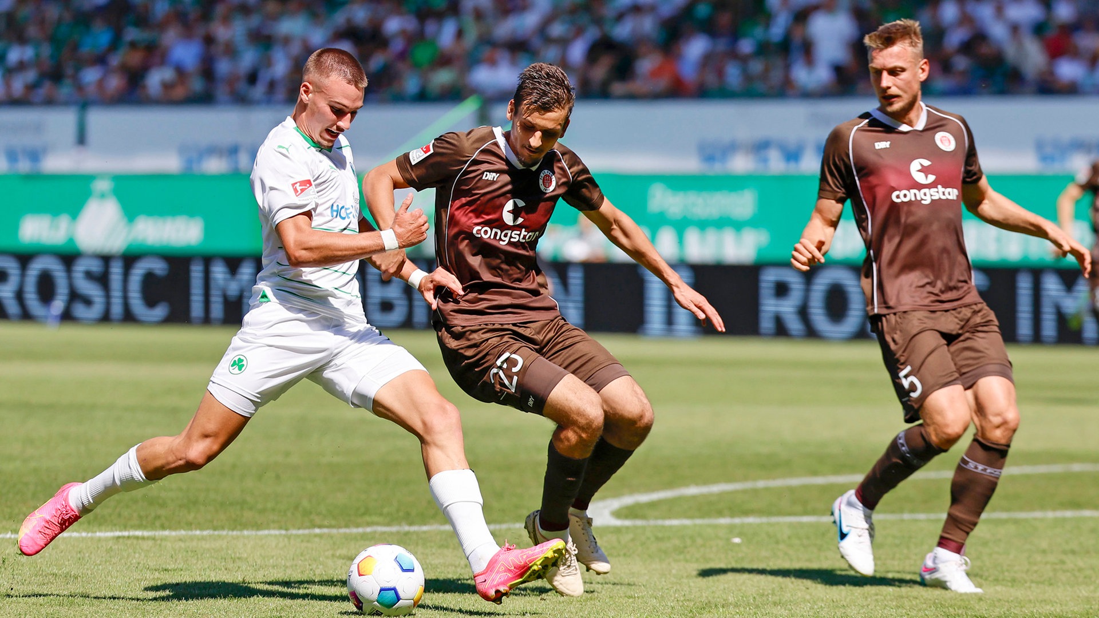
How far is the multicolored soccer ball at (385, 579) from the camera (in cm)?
971.9
